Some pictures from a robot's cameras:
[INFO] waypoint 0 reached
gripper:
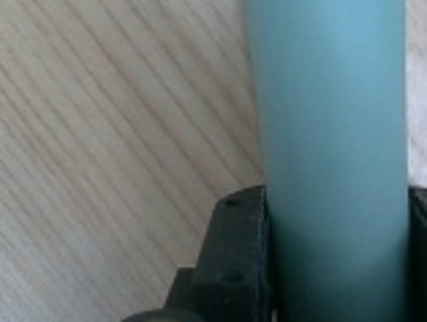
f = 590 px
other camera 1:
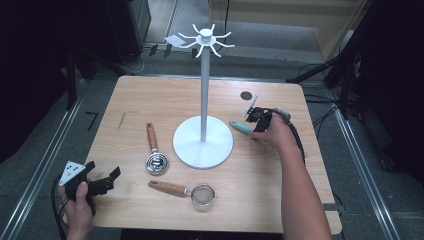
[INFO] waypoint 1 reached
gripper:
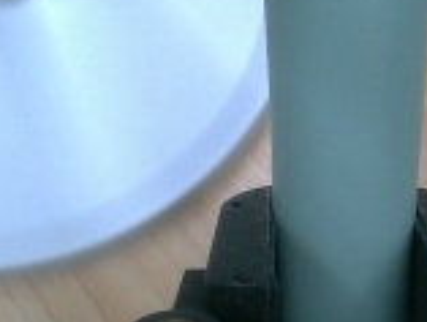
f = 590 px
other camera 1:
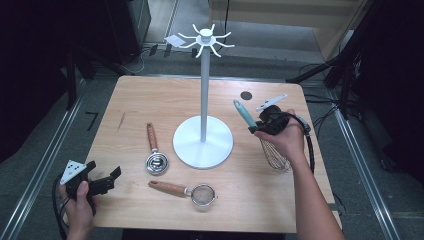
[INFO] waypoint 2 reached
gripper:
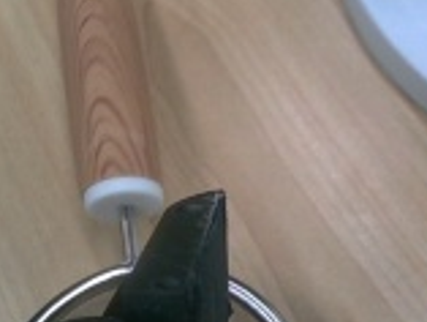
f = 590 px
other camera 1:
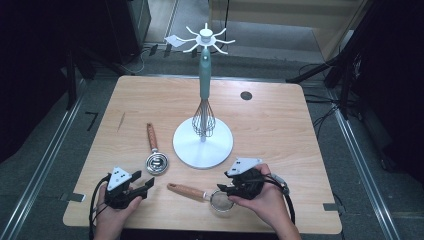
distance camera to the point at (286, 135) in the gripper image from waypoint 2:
7.2 in
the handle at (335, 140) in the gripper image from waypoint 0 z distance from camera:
3.0 in
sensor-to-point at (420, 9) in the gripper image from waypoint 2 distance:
7.3 in
